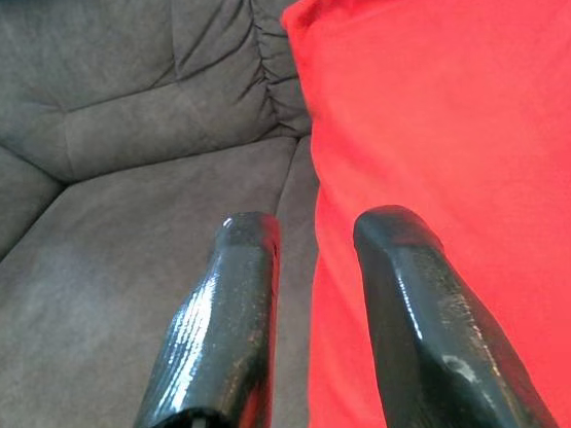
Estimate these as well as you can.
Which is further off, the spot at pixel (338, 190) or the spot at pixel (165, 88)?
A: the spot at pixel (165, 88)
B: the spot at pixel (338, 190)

A

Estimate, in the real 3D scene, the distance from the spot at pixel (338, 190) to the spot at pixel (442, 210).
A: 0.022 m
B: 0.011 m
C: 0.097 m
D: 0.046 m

C

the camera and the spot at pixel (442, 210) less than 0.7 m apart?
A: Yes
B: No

A

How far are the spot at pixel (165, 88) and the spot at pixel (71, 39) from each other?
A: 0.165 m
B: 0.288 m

A

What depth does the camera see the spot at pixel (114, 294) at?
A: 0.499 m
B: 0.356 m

A

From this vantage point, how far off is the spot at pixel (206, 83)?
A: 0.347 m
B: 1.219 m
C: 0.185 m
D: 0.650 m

D

